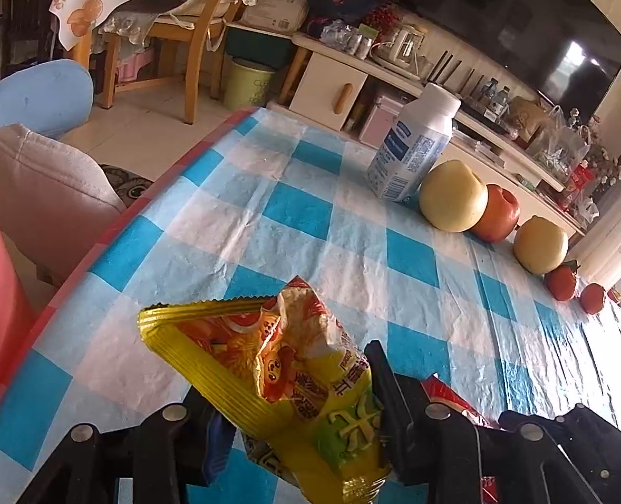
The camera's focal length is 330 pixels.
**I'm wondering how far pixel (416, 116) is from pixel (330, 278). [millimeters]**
185 mm

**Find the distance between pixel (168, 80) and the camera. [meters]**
1.43 m

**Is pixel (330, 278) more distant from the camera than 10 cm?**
yes

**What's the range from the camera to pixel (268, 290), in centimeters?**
20 cm

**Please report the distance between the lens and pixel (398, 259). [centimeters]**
28 cm

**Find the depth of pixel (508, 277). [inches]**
13 in

